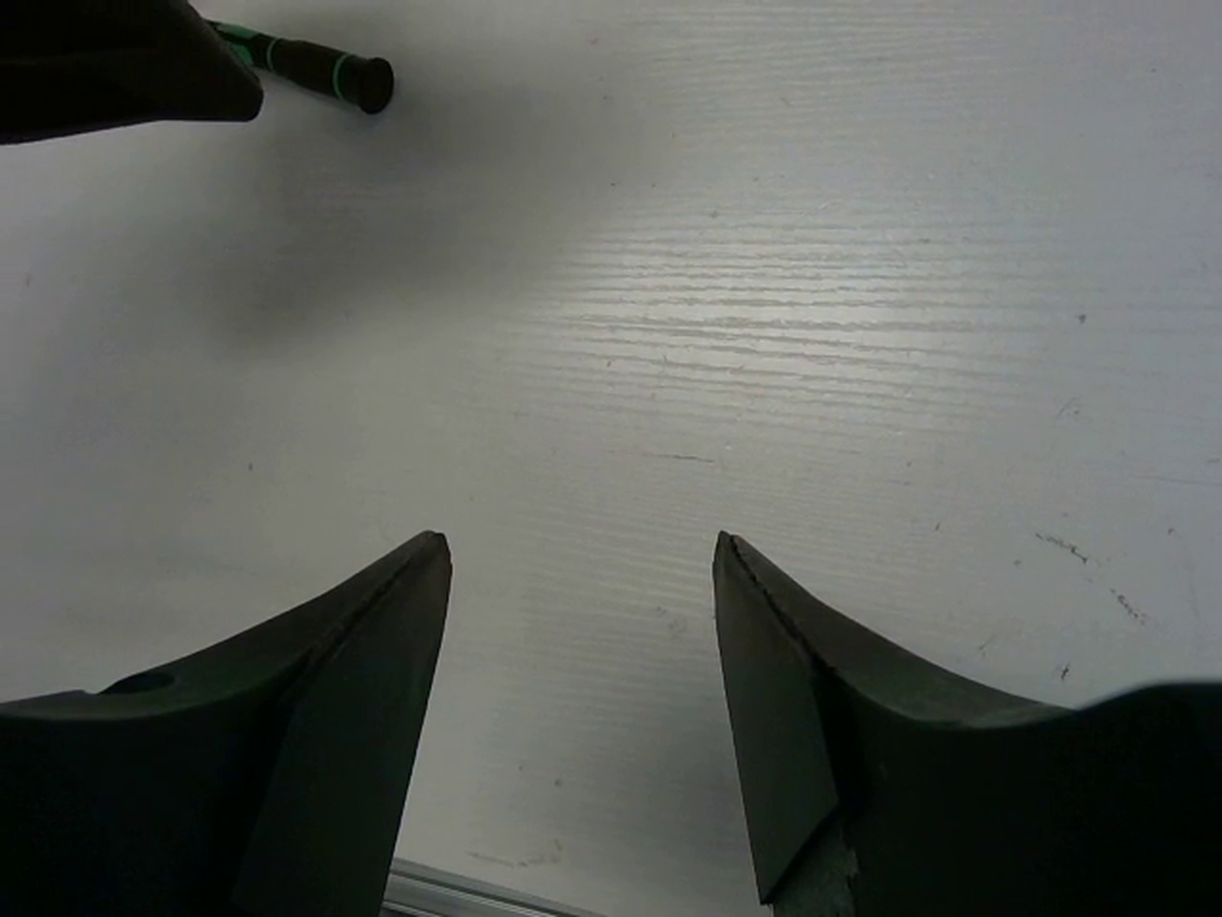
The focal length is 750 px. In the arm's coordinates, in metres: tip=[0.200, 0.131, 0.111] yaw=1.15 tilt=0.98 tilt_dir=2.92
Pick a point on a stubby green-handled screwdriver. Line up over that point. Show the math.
Stubby green-handled screwdriver: pixel (358, 81)
Going straight down, the gripper lands at: (678, 539)
Error right in the picture ≈ -0.113 m
Error up in the picture ≈ 0.163 m
Picture right, in the arm's axes = (cos(yaw), sin(yaw)) = (cos(1.15), sin(1.15)) = (0.408, 0.913)
Picture up, in the arm's axes = (-sin(yaw), cos(yaw)) = (-0.913, 0.408)
Move = error right · picture right + error up · picture up = -0.113 · (0.408, 0.913) + 0.163 · (-0.913, 0.408) = (-0.195, -0.037) m
Target = tip + move = (0.200, 0.131) + (-0.195, -0.037) = (0.005, 0.094) m
Distance to move = √((-0.195)² + (-0.037)²) = 0.198 m
Already lined up (within 0.02 m)? 0.198 ≥ 0.02, so no
